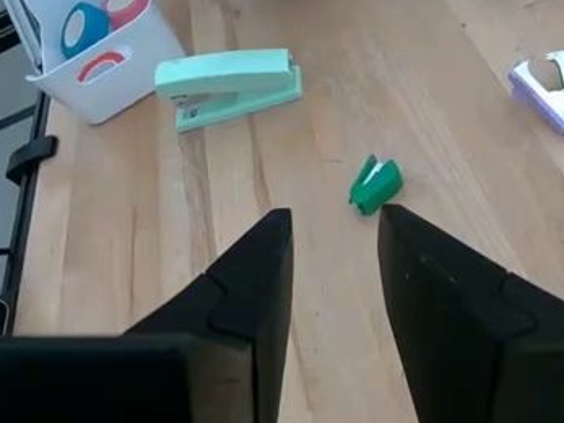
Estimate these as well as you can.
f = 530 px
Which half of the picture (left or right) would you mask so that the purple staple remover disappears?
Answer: right
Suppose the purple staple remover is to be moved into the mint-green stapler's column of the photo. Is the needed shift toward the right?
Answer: no
